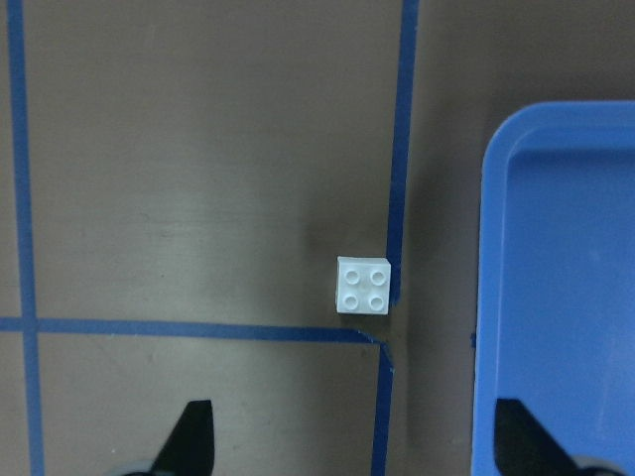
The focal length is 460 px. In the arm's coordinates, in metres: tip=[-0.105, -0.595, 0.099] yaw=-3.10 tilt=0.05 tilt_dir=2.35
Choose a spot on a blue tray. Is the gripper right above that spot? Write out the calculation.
Blue tray: pixel (557, 332)
Spot straight below the gripper: (335, 309)
Gap right in the image ≈ 0.133 m
Gap up in the image ≈ -0.015 m
Image right, in the arm's axes = (cos(yaw), sin(yaw)) = (cos(-3.10), sin(-3.10)) = (-0.999, -0.042)
Image up, in the arm's axes = (-sin(yaw), cos(yaw)) = (0.042, -0.999)
Move = gap right × image right + gap up × image up = 0.133 × (-0.999, -0.042) + (-0.015) × (0.042, -0.999) = (-0.133, 0.009) m
New position = tip + move = (-0.105, -0.595) + (-0.133, 0.009) = (-0.238, -0.586) m
Length of the move = √((-0.133)² + 0.009²) = 0.133 m
Lined up (within 0.02 m)? 0.133 ≥ 0.02, so no
